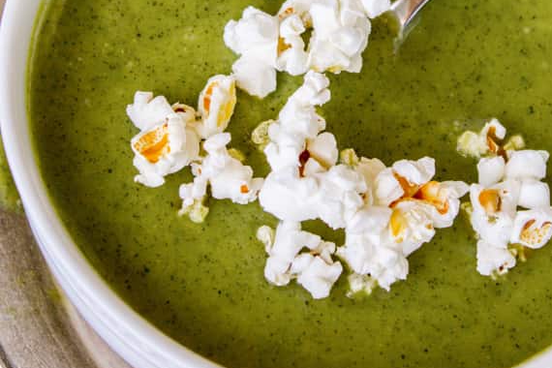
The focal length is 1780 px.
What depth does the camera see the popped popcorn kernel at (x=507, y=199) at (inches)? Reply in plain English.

The popped popcorn kernel at (x=507, y=199) is at a depth of 13.5 in.

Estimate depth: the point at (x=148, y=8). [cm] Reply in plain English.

Relative to the camera, the point at (x=148, y=8) sits at a depth of 35.7 cm.

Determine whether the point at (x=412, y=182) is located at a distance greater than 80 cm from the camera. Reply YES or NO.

NO

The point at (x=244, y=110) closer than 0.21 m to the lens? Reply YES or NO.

NO

